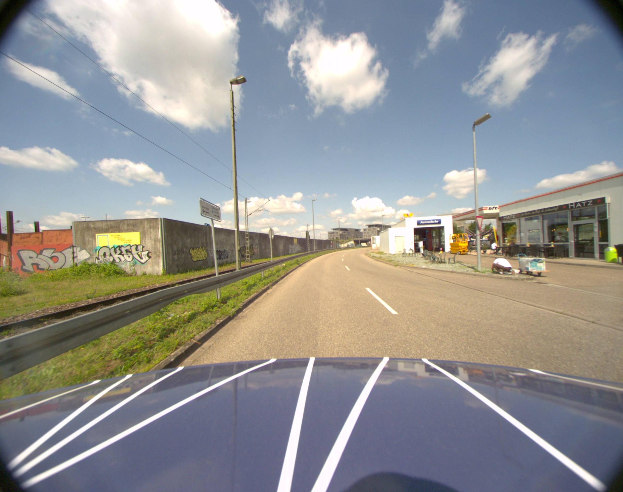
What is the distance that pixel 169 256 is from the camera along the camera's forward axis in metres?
15.5

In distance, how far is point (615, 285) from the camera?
7.43m

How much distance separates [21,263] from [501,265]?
29204mm

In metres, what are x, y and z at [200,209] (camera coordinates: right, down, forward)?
(-2.71, -0.94, 5.29)

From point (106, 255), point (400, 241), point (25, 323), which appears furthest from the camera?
point (400, 241)

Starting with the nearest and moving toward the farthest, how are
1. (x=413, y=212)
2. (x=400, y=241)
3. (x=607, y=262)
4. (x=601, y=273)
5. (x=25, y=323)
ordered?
1. (x=25, y=323)
2. (x=601, y=273)
3. (x=607, y=262)
4. (x=400, y=241)
5. (x=413, y=212)

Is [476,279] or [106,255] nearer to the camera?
[476,279]

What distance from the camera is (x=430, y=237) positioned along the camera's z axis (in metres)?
31.5

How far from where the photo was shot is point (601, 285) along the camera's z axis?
763 cm

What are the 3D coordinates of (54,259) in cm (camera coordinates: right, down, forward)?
(-1786, 79, 1511)

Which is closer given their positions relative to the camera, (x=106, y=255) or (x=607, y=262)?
(x=607, y=262)

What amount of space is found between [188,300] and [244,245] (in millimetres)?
25078

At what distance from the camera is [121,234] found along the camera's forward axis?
590 inches

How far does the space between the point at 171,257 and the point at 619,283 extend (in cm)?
2235

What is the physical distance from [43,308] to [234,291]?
6.22 meters

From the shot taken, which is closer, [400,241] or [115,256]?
[115,256]

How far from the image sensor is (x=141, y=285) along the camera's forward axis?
1184 cm

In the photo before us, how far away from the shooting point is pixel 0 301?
333 inches

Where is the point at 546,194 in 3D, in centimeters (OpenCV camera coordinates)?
(1579, -364, 1478)

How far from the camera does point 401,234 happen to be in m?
27.8

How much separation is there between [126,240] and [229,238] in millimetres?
10652

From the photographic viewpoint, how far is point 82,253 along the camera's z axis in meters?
15.1

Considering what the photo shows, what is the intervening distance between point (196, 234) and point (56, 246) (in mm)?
8581
